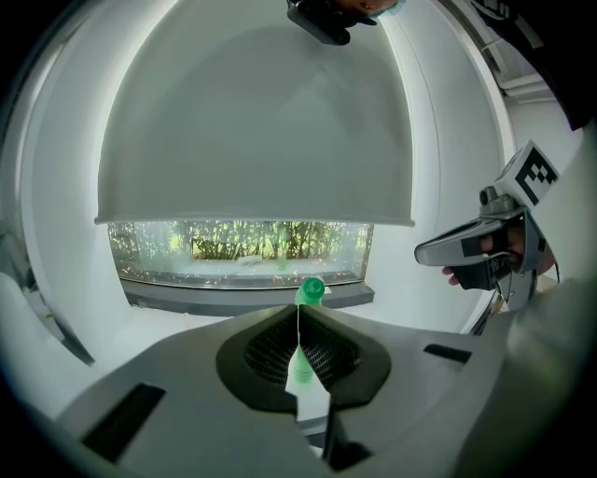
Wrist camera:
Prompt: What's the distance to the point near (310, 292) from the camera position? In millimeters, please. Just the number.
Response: 172

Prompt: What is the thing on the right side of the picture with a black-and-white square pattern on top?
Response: It is a handheld grey and black device with a patterned marker cube attached, held in someone's hand.

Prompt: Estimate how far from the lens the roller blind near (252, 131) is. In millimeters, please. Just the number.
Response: 198

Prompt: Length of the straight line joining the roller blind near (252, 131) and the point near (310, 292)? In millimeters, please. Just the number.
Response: 268

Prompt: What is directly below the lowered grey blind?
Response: The uncovered strip of window.

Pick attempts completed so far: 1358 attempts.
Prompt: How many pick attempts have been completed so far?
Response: 1358 attempts.

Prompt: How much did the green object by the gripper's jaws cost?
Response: Can't tell from the photo.

